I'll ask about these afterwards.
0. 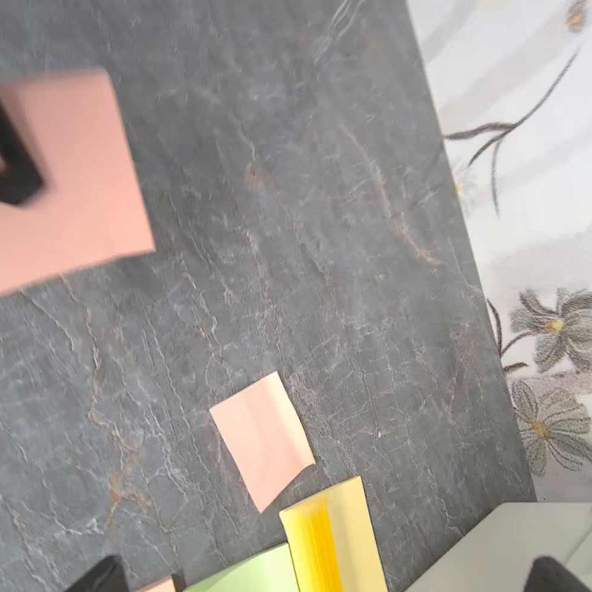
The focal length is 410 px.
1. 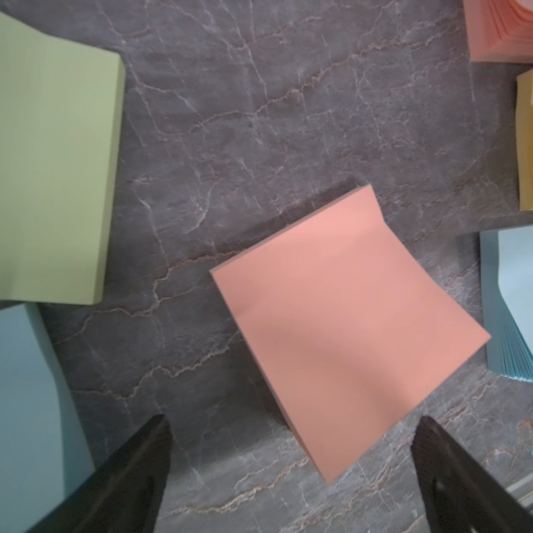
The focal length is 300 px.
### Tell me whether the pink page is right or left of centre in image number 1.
right

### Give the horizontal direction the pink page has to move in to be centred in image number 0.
right

